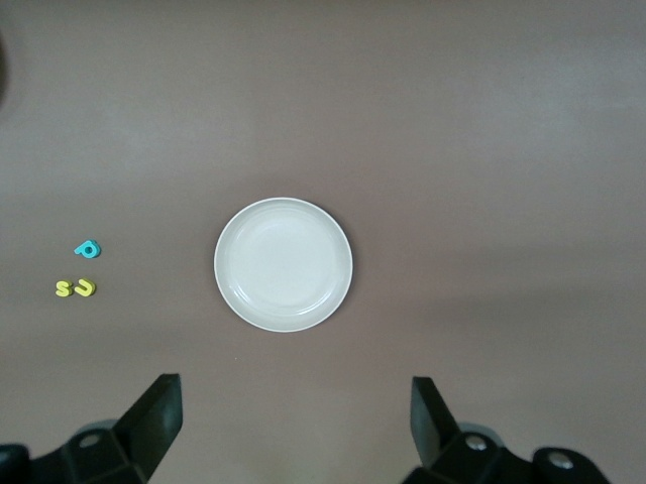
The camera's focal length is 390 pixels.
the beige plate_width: 7.8 inches.
